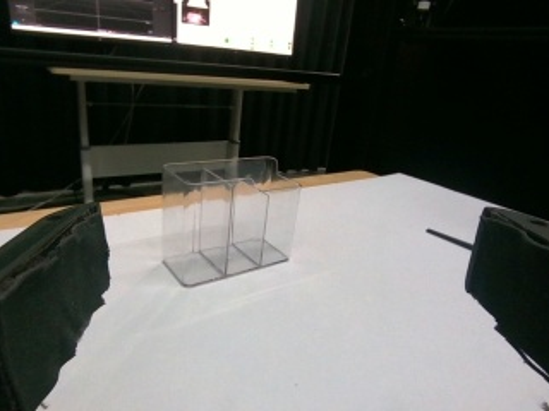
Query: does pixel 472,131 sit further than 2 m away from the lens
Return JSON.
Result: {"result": false}
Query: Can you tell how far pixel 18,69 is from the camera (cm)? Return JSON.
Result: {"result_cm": 172.8}
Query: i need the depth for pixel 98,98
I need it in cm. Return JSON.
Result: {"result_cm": 182.0}
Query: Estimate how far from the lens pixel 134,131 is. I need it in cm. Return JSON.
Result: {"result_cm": 197.9}
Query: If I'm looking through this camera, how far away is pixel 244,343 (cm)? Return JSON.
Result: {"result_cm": 28.3}
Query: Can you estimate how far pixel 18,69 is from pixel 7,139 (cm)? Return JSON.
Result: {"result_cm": 35.4}
